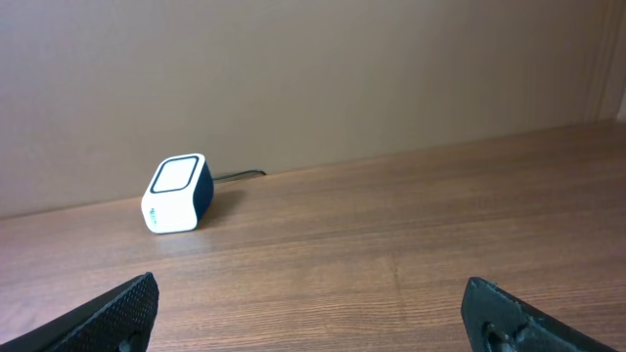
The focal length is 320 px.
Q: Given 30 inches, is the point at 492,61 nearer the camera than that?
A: yes
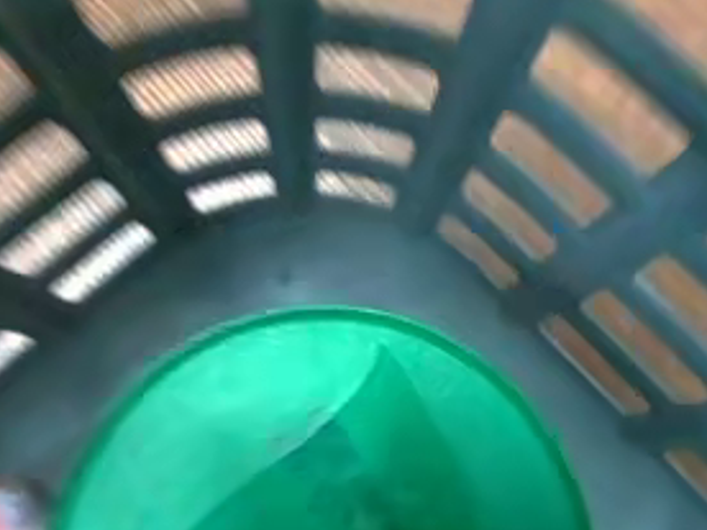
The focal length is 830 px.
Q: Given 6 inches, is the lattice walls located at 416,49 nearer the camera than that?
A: yes
